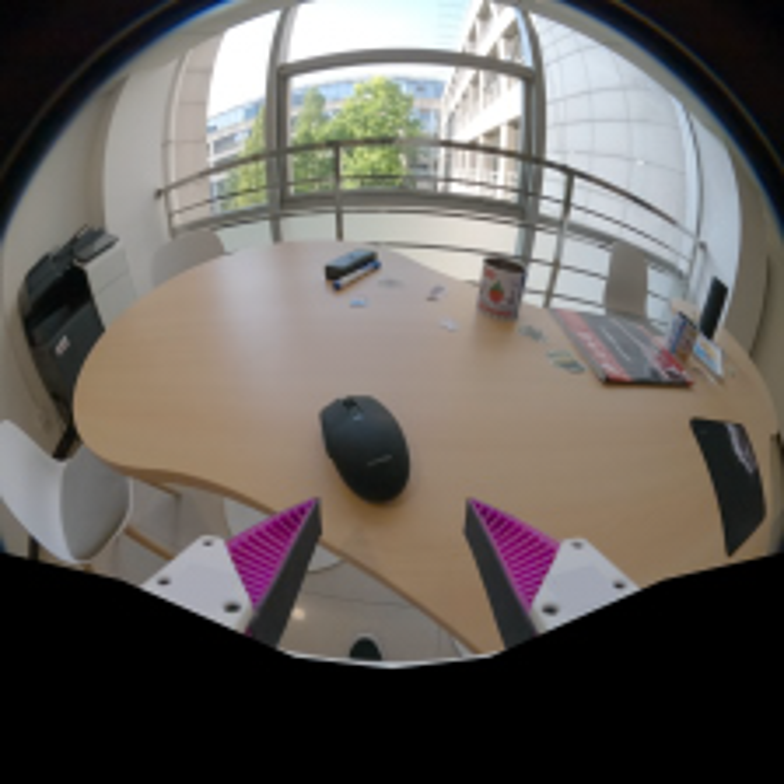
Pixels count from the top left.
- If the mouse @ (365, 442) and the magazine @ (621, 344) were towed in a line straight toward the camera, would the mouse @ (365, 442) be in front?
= yes
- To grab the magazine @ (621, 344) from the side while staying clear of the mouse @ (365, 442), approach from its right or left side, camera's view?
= right
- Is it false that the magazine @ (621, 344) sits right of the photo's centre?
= no
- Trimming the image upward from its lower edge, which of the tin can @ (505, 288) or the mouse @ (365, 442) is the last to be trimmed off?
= the tin can
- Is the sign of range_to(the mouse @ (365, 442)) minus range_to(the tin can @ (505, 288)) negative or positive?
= negative
